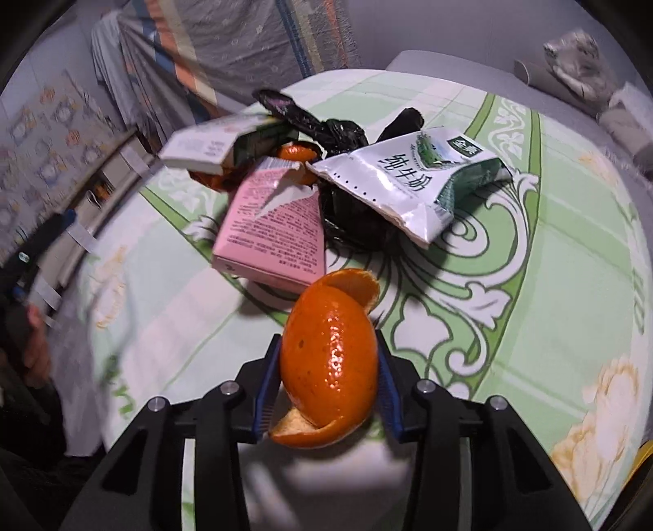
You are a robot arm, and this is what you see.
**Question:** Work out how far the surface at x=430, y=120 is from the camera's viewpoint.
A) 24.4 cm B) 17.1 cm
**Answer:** A)

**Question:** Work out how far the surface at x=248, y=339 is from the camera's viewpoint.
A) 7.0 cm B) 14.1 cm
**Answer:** B)

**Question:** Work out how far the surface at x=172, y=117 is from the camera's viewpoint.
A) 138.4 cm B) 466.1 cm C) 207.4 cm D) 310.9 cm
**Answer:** A)

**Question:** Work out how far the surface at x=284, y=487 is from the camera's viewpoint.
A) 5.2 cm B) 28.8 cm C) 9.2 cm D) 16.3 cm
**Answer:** C)

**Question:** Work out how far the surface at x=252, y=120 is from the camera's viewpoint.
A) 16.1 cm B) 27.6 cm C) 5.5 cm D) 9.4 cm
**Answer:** A)

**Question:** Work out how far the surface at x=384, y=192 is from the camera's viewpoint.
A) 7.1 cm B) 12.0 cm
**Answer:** B)

